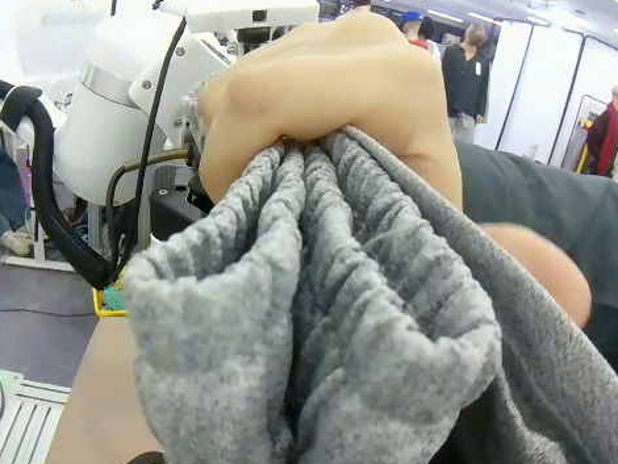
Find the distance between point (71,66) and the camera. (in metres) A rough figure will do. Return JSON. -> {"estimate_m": 2.07}
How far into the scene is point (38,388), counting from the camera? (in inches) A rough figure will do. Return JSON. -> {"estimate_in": 31}
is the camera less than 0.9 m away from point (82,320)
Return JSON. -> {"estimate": false}
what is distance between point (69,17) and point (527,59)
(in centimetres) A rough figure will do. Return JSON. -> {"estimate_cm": 504}
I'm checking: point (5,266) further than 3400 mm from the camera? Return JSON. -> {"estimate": false}
